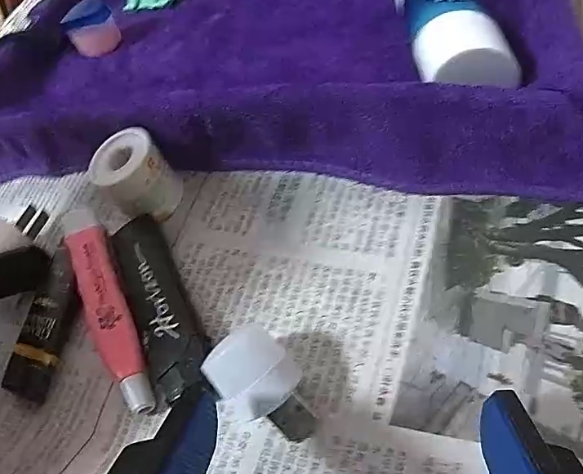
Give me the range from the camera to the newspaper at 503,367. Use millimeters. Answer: about 136 mm
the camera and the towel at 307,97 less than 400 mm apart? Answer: yes
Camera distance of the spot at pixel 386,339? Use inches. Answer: about 6.0 in
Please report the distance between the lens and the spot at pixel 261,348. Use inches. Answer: about 5.3 in
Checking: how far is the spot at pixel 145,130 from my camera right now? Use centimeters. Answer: about 19.8 cm
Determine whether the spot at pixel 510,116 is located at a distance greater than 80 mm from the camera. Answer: yes
